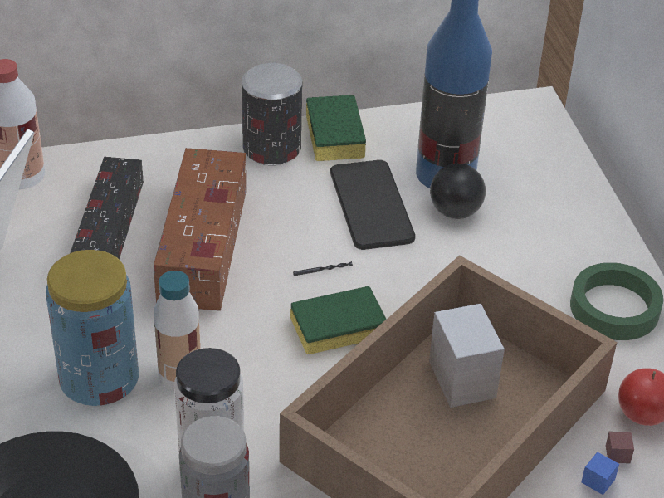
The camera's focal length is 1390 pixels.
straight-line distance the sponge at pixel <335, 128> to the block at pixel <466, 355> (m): 0.46
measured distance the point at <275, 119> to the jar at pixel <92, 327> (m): 0.44
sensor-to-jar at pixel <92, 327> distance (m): 1.36
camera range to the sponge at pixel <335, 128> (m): 1.76
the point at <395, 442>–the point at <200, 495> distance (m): 0.26
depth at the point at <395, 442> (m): 1.42
